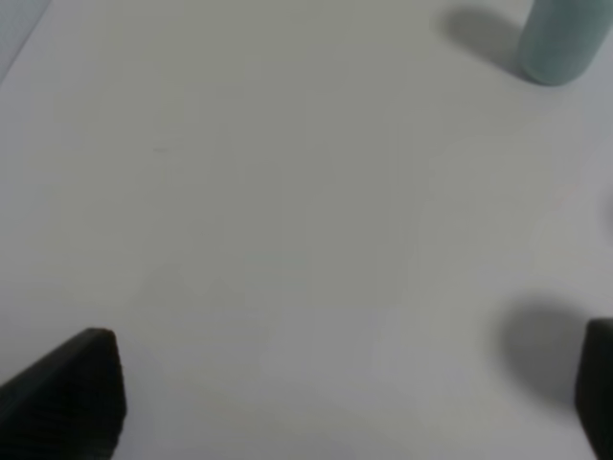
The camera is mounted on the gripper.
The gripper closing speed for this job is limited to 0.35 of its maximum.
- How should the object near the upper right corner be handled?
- It should be gripped gently around its sides and kept steady so that it does not tip over.
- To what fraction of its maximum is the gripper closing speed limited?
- 0.35 of its maximum
- Which has the larger depth value, the spot at pixel (x=552, y=43) or the spot at pixel (x=303, y=29)?
- The spot at pixel (x=303, y=29)
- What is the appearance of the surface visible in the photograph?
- A plain, pale grey or off-white surface
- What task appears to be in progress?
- Possibly approaching an object with an open gripper
